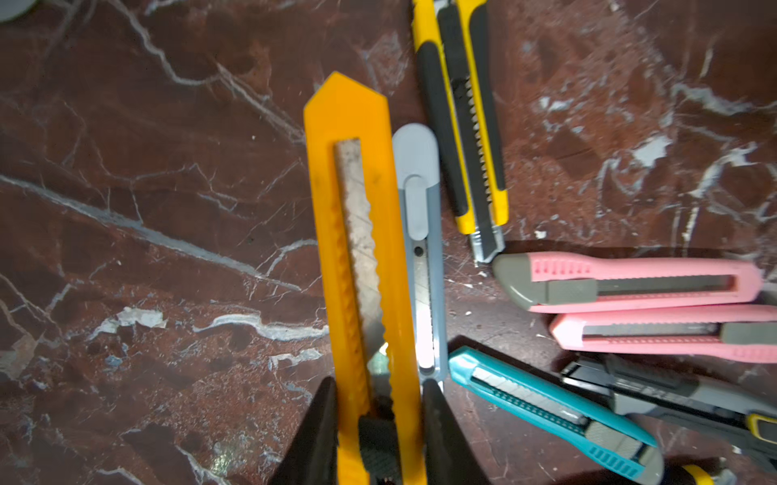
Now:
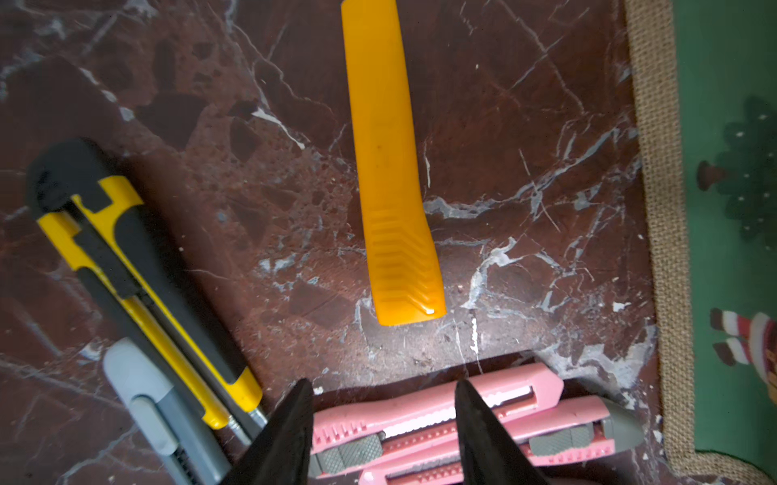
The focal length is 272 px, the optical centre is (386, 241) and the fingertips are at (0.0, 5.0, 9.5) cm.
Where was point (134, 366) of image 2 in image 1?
[424, 147]
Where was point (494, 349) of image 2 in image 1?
[702, 241]
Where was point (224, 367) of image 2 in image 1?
[499, 173]
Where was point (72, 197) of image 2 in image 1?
out of view
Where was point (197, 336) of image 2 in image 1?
[490, 136]
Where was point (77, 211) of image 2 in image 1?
out of view
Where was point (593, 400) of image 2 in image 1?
out of view
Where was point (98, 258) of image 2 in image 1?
[446, 36]
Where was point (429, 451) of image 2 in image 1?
[633, 313]
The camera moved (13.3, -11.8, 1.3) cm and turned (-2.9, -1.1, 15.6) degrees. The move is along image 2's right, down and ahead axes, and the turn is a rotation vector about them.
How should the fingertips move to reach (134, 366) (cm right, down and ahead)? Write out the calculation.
Match in image 1: (424, 147)
Lens distortion: small
Corrected for the turn = (424, 147) rotated by (2.9, 1.1, -15.6) degrees = (401, 124)
Disparity in x = 401 - 134 = 267 px
Pixels from centre = 401 - 386 = 15 px
Depth = (focal length * move right - pixels from centre * move ahead) / disparity = (272 * 13.3 - 15 * 1.3) / 267 = (3617.6 - 19.5) / 267 = 3598.1 / 267 = 13.5 cm
Right of the camera ≈ -12.5 cm
Down from the camera ≈ 5.8 cm
Offset = (right, down, depth) - fingertips = (-12.5, 5.8, 13.5) - (0.0, 5.0, 9.5) = (-12.5, 0.8, 4.0) cm
Is that point where the fingertips would close? no
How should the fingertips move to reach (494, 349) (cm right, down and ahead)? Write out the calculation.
Match in image 1: (702, 241)
Lens distortion: small
Corrected for the turn = (702, 241) rotated by (2.9, 1.1, -15.6) degrees = (704, 139)
Disparity in x = 704 - 494 = 210 px
Pixels from centre = 704 - 386 = 318 px
Depth = (focal length * move right - pixels from centre * move ahead) / disparity = (272 * 13.3 - 318 * 1.3) / 210 = (3617.6 - 413.4) / 210 = 3204.2 / 210 = 15.3 cm
Right of the camera ≈ 6.0 cm
Down from the camera ≈ 5.7 cm
Offset = (right, down, depth) - fingertips = (6.0, 5.7, 15.3) - (0.0, 5.0, 9.5) = (6.0, 0.7, 5.8) cm
Is that point where the fingertips would close? no
